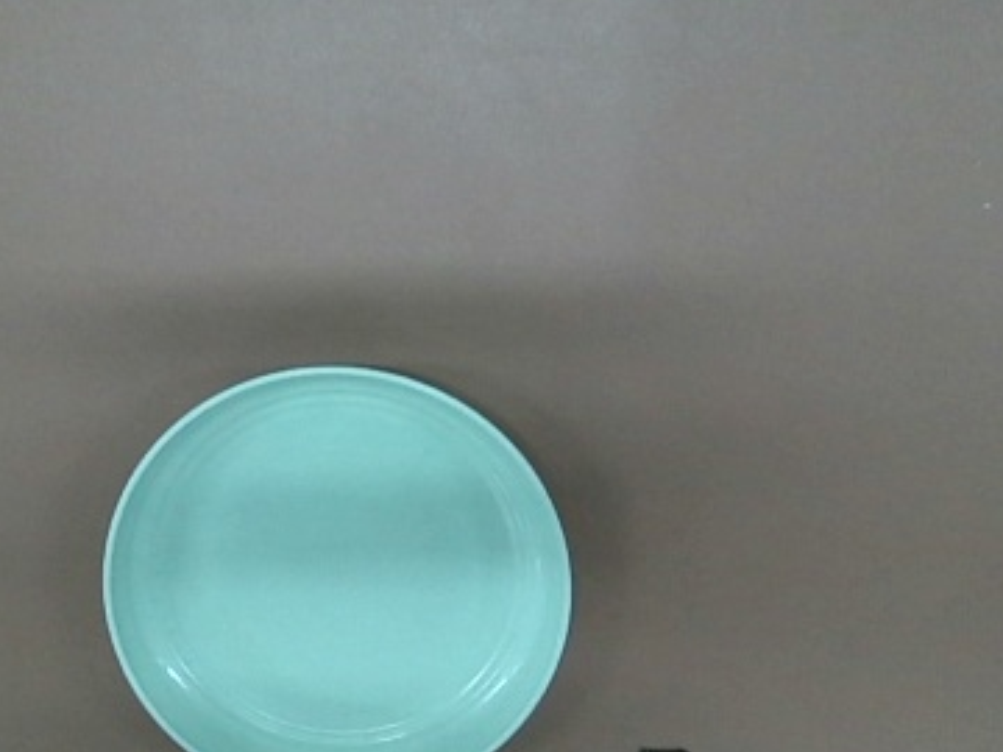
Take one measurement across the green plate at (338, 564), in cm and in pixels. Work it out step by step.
True size: about 19.6 cm
Opposite edges: (104, 586), (569, 586)
Apparent size = 569 - 104 = 465 px
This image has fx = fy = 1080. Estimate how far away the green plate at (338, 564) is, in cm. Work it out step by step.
Distance = focal length * true size / apparent size = 1080 * 19.6 / 465 = 45.5 cm
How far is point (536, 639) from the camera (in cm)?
46.3
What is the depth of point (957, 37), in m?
0.43
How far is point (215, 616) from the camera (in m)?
0.48
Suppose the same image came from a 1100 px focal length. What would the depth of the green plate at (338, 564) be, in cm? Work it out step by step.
Distance = focal length * true size / apparent size = 1100 * 19.6 / 465 = 46.4 cm
